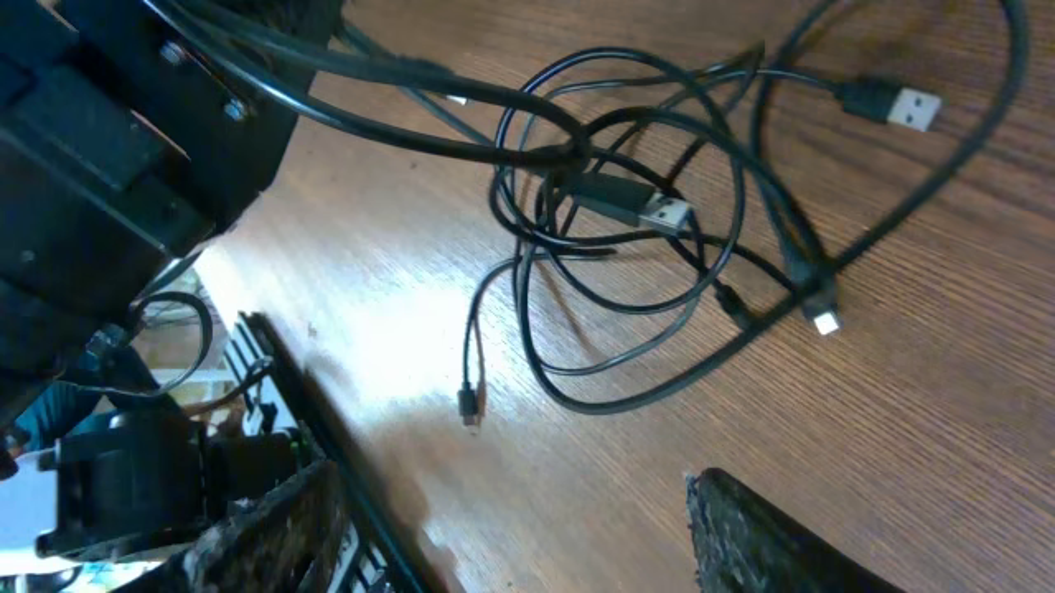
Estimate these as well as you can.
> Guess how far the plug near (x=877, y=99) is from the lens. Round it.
8 inches.
